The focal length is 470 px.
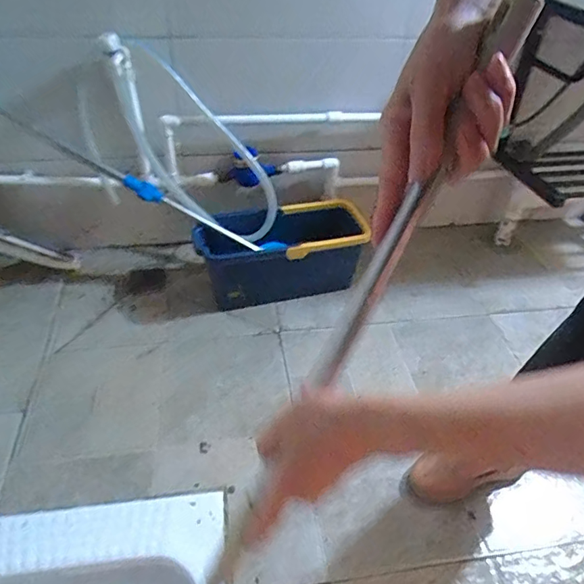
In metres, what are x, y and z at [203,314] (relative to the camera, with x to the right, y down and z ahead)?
(-0.236, 0.060, 1.253)

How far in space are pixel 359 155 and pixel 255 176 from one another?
0.329 m

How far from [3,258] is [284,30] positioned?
2.988ft

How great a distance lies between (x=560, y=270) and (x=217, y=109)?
117.1 cm

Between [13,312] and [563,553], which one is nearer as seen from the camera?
[563,553]

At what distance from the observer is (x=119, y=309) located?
1276 millimetres

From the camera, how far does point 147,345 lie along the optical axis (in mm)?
1180

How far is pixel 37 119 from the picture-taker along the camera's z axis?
3.567ft

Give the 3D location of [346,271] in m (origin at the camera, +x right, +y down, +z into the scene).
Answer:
(0.152, -0.057, 1.308)

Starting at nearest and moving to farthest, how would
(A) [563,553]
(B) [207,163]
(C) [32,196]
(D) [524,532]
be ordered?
1. (A) [563,553]
2. (D) [524,532]
3. (C) [32,196]
4. (B) [207,163]

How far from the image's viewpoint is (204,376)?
1107 mm

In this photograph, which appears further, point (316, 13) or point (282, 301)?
point (282, 301)

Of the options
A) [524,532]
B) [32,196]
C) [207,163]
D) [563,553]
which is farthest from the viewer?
[207,163]

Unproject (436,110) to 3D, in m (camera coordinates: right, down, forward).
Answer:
(0.098, -0.122, 0.316)

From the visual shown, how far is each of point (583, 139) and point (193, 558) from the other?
1.411 meters

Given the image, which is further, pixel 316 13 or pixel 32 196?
pixel 32 196

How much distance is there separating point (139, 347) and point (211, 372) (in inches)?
8.10

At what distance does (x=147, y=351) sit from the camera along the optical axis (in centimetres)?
116.4

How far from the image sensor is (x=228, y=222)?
1281 mm

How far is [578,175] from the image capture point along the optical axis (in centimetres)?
133.6

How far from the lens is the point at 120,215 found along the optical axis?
1.348m

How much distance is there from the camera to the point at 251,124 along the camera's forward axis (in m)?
1.188

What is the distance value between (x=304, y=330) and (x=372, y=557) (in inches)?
22.07
